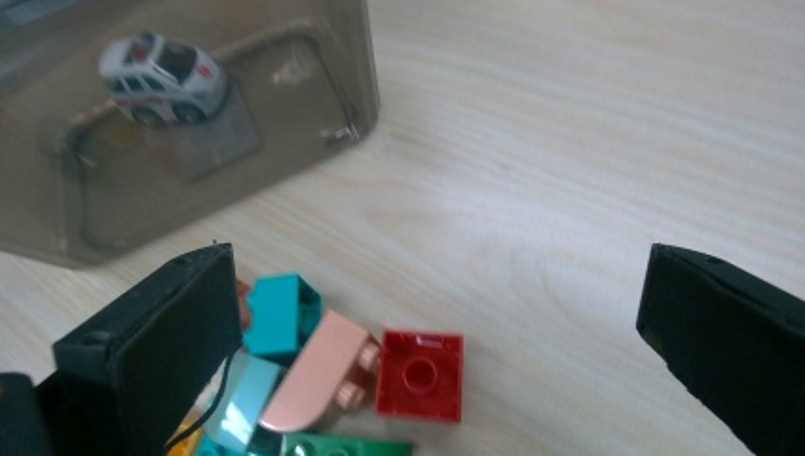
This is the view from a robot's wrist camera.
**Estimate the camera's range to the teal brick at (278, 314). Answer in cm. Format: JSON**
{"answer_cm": 16.5}

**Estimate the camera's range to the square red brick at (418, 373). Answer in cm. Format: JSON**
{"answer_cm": 15.9}

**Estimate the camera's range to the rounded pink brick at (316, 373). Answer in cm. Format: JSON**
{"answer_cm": 15.3}

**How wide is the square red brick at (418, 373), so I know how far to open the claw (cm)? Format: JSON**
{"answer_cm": 3.1}

